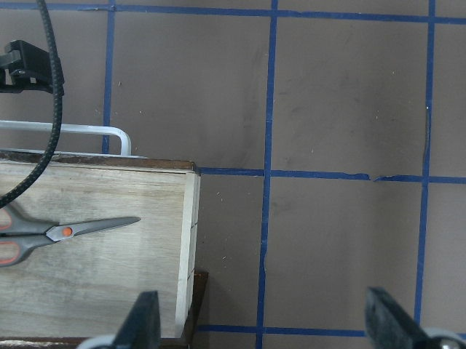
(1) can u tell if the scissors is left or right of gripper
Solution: left
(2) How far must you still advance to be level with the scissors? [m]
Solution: 0.214
